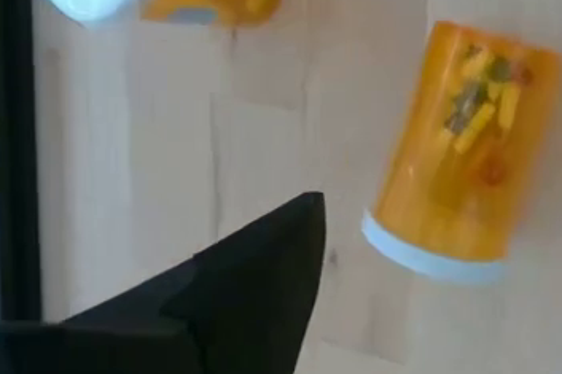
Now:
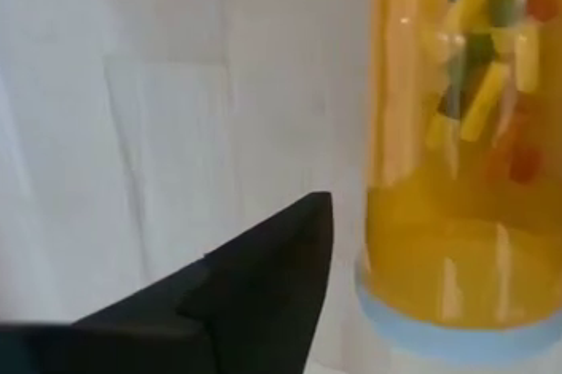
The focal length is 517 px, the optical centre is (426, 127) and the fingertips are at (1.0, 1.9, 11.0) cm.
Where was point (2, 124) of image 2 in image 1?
[118, 146]
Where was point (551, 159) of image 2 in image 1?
[514, 173]
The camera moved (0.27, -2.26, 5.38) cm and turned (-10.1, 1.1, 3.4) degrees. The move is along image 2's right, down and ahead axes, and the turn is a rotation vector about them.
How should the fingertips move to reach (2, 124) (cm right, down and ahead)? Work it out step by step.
Same point in image 1: (118, 146)
Lens distortion: small
With the camera's turn undone = (118, 146) rotated by (10.1, -1.1, -3.4) degrees = (101, 73)
Shift in x = 101 - 2 = 99 px
Pixels from centre = 101 - 426 = -325 px
Depth = (focal length × move right - pixels from centre × move ahead) / shift = (517 × 0.27 - (-325) × 5.38) / 99 = (139.59 - (-1748.5)) / 99 = 1888.09 / 99 = 19.1 cm
Right of the camera ≈ -15.9 cm
Down from the camera ≈ -0.1 cm
From the fingertips = (right, down, depth) - fingertips = (-15.9, -0.1, 19.1) - (1.0, 1.9, 11.0) = (-16.9, -2.0, 8.1) cm
Between the fingers? no
